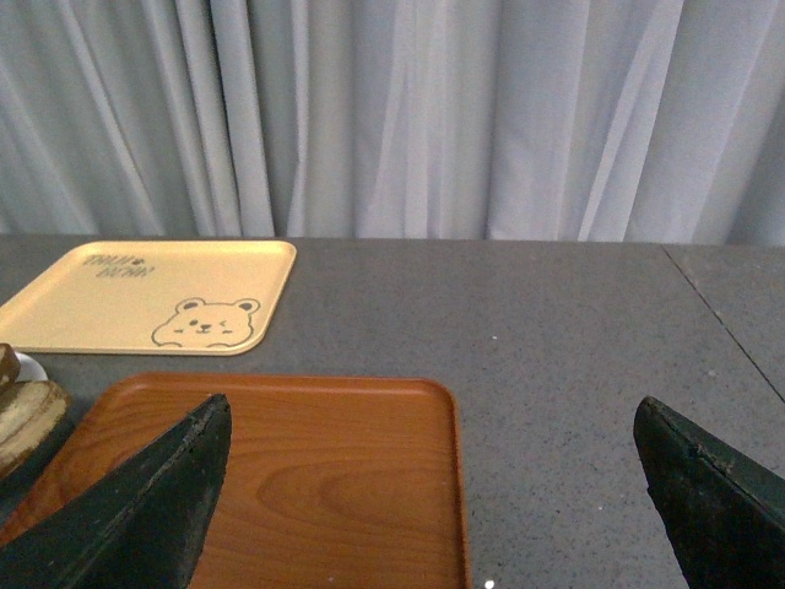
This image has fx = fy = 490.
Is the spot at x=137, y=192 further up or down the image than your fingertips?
Up.

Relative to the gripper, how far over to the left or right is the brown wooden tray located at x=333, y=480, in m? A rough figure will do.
Left by 0.05 meters.

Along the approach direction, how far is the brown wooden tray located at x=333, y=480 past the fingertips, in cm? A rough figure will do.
17 centimeters.

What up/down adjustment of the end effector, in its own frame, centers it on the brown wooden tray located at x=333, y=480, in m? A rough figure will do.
Down by 0.23 meters.

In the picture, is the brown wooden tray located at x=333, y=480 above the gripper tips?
No.

